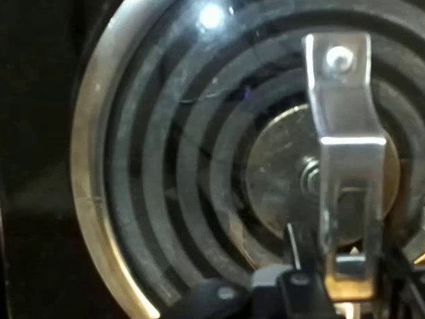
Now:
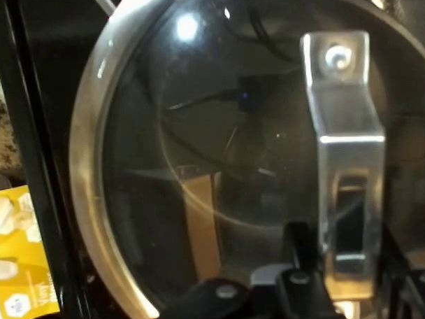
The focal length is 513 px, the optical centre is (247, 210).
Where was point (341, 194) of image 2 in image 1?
moved
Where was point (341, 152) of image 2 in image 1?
moved
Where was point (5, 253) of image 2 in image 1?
out of view
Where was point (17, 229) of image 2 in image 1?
out of view
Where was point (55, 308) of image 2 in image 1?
out of view
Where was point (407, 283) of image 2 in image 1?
on the gripper
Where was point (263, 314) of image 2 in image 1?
on the gripper
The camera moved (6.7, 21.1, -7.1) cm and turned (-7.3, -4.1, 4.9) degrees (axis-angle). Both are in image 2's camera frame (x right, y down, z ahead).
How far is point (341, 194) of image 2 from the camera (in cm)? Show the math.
Match in image 1: it moved, so can't triangulate
Depth ≈ 13.3 cm
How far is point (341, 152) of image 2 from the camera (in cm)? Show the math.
Match in image 1: it moved, so can't triangulate
Depth ≈ 12.8 cm
